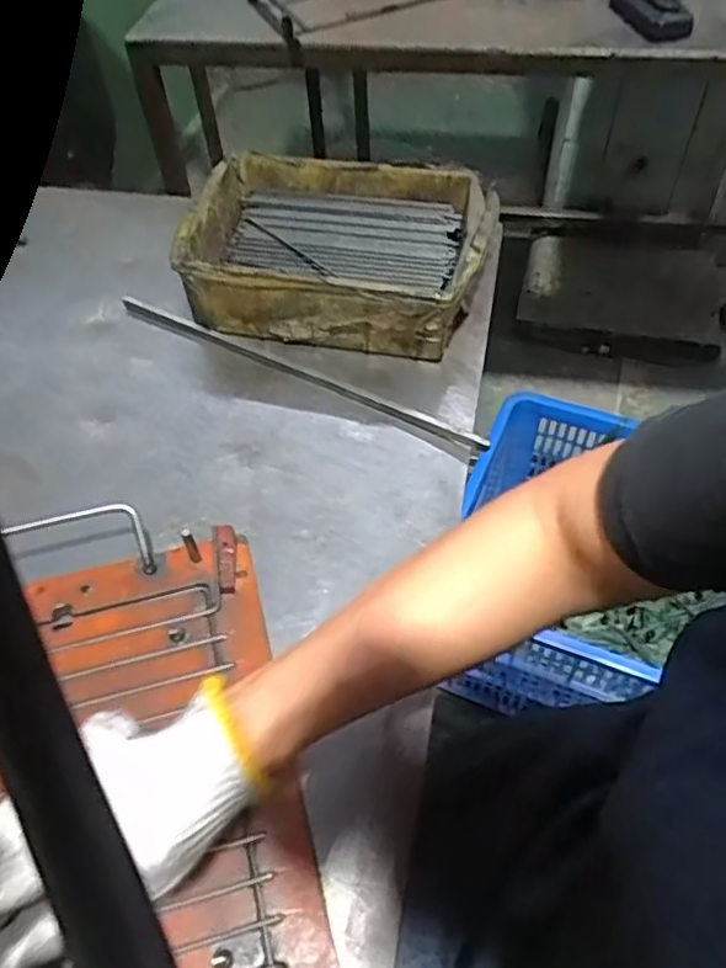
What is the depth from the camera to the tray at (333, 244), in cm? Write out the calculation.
Edges: (177, 230), (483, 269)
True size parallel to the image plane ≈ 28.0 cm
Size in the image = √((483 − 177)² + (269 − 230)²) = 308 px
Focal length ≈ 710 px
Distance from the camera = focal length × true size / size in the image = 710 × 28.0 / 308 = 64.5 cm
